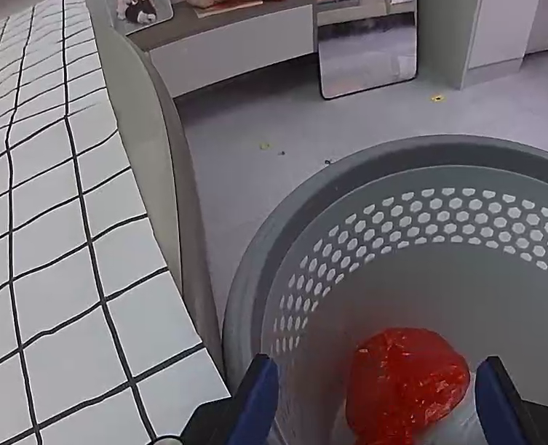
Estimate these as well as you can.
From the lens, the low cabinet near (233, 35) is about 128.3 centimetres away.
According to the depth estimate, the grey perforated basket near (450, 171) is 27.2 centimetres from the camera.
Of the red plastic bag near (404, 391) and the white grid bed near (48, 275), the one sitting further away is the red plastic bag.
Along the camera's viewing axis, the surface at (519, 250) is 29.4 centimetres out.
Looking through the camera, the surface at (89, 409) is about 14.7 centimetres away.
